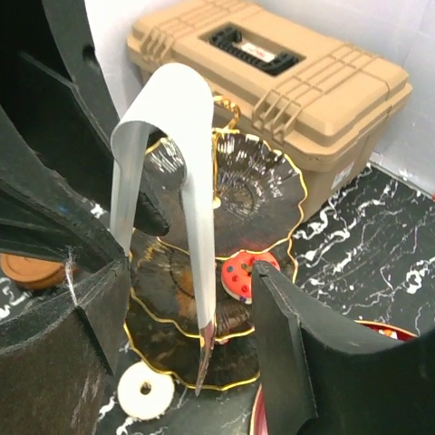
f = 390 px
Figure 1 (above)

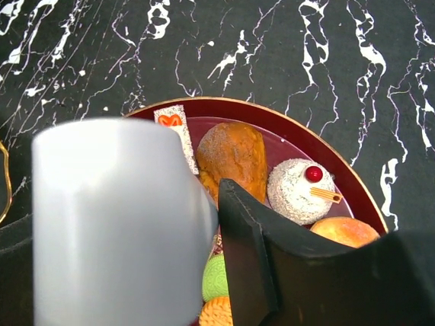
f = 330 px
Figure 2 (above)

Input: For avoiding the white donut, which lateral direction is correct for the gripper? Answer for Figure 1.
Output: Right
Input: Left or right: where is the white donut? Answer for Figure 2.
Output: Right
